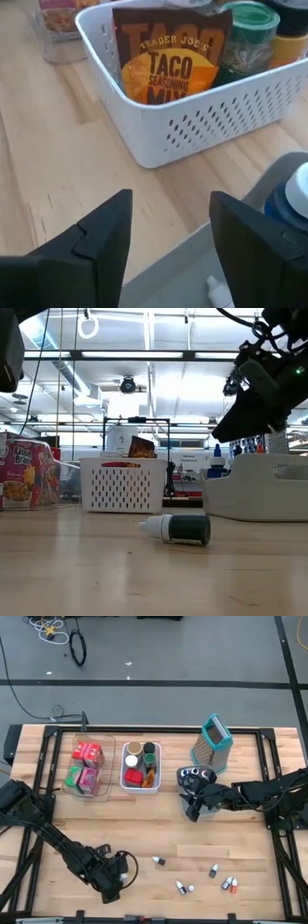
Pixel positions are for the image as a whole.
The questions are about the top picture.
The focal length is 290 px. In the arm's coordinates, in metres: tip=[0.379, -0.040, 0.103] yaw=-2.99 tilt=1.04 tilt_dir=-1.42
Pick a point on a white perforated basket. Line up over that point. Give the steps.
White perforated basket: pixel (224, 115)
Spot straight below the gripper: (168, 262)
Offset right in the image ≈ 0.049 m
Offset up in the image ≈ 0.113 m
Image right, in the arm's axes = (cos(yaw), sin(yaw)) = (cos(-2.99), sin(-2.99)) = (-0.989, -0.151)
Image up, in the arm's axes = (-sin(yaw), cos(yaw)) = (0.151, -0.989)
Move = offset right × image right + offset up × image up = 0.049 × (-0.989, -0.151) + 0.113 × (0.151, -0.989) = (-0.031, -0.119) m
Target = tip + move = (0.379, -0.040) + (-0.031, -0.119) = (0.348, -0.159) m
Distance to move = √((-0.031)² + (-0.119)²) = 0.123 m
Lined up to begin with (within 0.02 m)? 0.123 ≥ 0.02, so no
